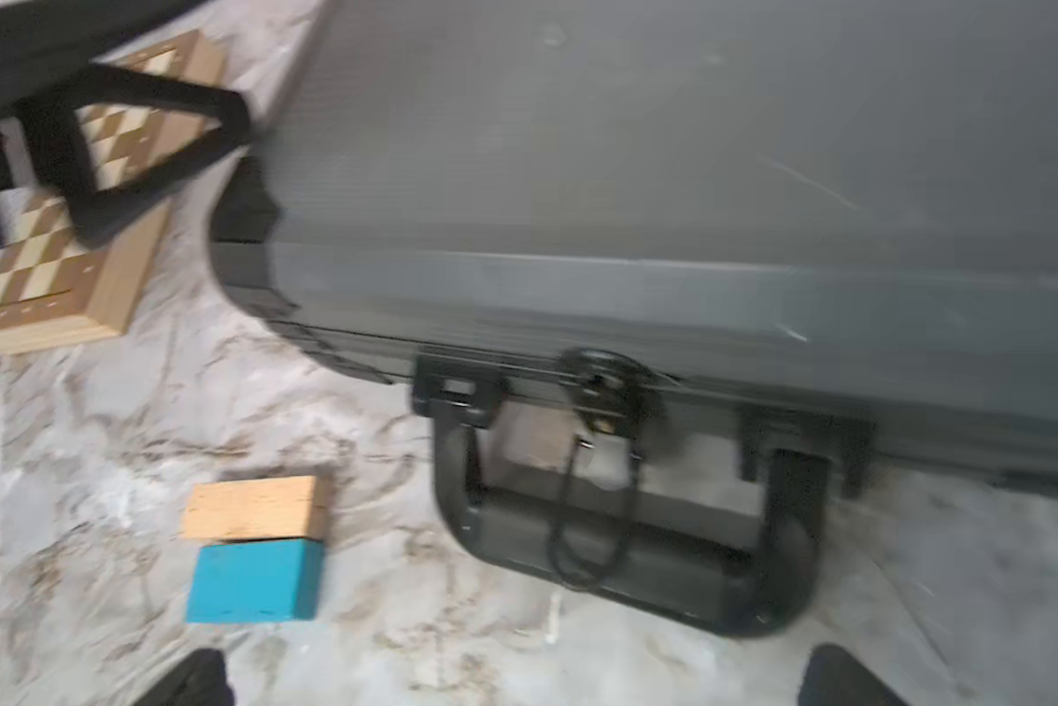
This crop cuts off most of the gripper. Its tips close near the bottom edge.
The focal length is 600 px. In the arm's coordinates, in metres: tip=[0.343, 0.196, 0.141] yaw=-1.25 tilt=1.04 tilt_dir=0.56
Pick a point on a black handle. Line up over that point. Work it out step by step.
Black handle: at (734, 592)
Spot straight below the gripper: (667, 696)
Error right in the image ≈ 0.028 m
Error up in the image ≈ 0.027 m
Image right, in the arm's axes = (cos(yaw), sin(yaw)) = (cos(-1.25), sin(-1.25)) = (0.315, -0.949)
Image up, in the arm's axes = (-sin(yaw), cos(yaw)) = (0.949, 0.315)
Move = error right * image right + error up * image up = 0.028 * (0.315, -0.949) + 0.027 * (0.949, 0.315) = (0.034, -0.018) m
New position = tip + move = (0.343, 0.196) + (0.034, -0.018) = (0.377, 0.178) m
Distance to move = sqrt(0.034^2 + (-0.018)^2) = 0.038 m
Lined up already (within 0.02 m)? 0.038 >= 0.02, so no
